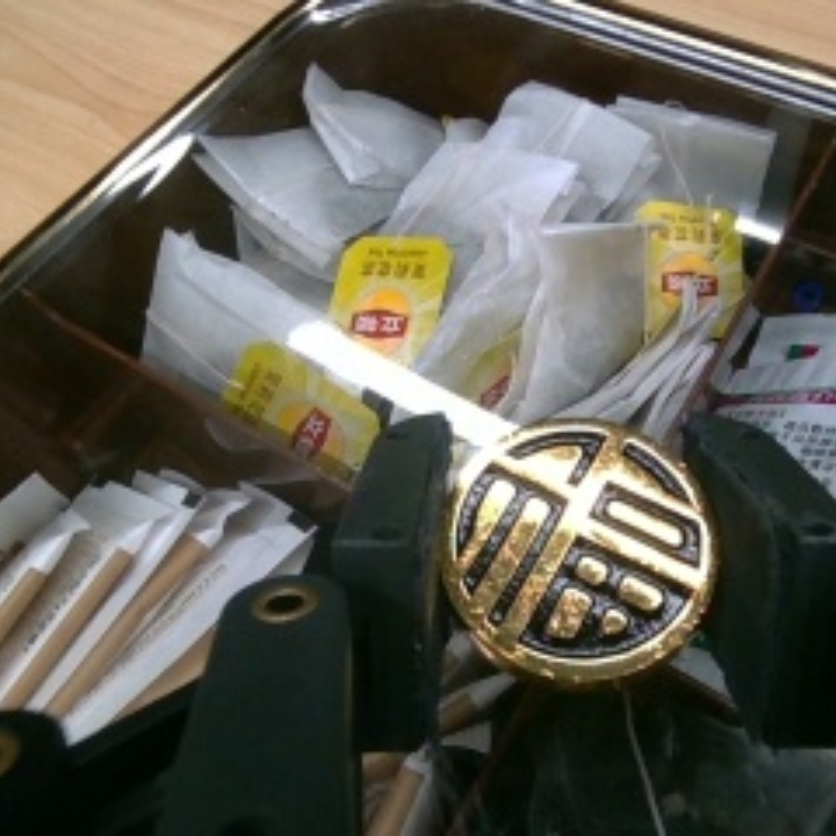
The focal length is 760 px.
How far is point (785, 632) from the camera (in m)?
0.071
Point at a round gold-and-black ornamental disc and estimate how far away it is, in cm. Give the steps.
Position in the image: (576, 555)
Opposite edges: (581, 419), (581, 684)
Size in the image = 684 - 419 = 265 px
True size ~ 3.0 cm
Depth = focal length * true size / size in the image = 760 * 3.0 / 265 = 8.6 cm
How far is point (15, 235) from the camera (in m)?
0.233
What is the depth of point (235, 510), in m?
0.147
